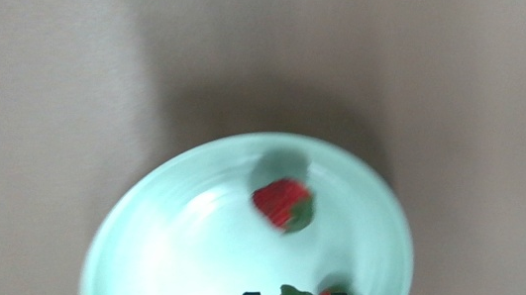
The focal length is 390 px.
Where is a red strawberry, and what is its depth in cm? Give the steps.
Position in the image: (286, 202)
Endpoints: (269, 184), (307, 224)
Span in pixels = sqrt((307 - 269)^2 + (224 - 184)^2) = 55 px
Physical span ≈ 3.2 cm
Distance from the camera = focal length * physical span / span in pixels = 390 * 3.2 / 55 = 22.7 cm
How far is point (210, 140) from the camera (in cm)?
22.8
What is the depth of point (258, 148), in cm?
22.4
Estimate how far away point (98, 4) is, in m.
0.20
